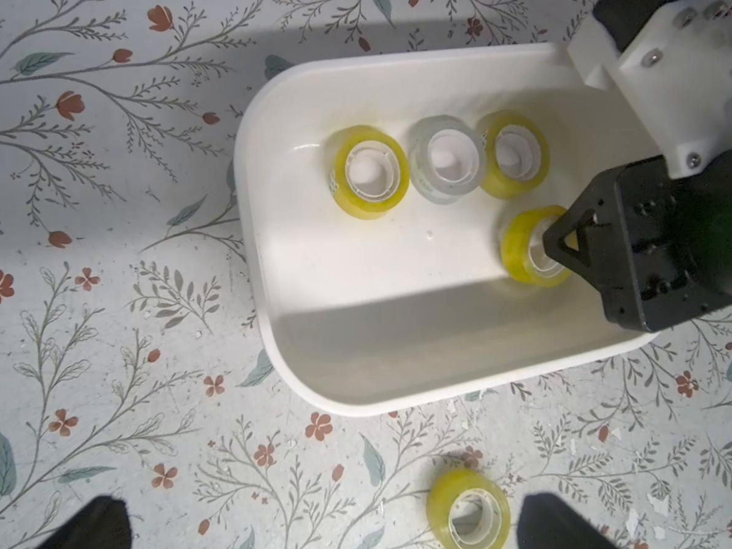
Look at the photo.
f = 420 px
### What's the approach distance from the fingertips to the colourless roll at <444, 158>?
approximately 0.22 m

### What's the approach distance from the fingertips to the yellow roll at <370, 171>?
approximately 0.21 m

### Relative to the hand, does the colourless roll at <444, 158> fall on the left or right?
right

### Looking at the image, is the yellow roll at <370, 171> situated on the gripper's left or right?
right

